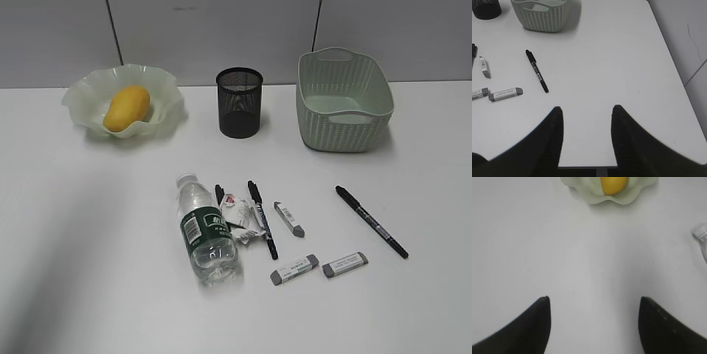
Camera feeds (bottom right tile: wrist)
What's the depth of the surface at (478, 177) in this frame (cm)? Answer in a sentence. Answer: The surface at (478, 177) sits about 46.9 centimeters away.
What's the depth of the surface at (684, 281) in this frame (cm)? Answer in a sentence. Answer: The surface at (684, 281) sits about 38.9 centimeters away.
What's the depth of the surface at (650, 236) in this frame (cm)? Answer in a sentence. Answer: The surface at (650, 236) sits about 40.5 centimeters away.
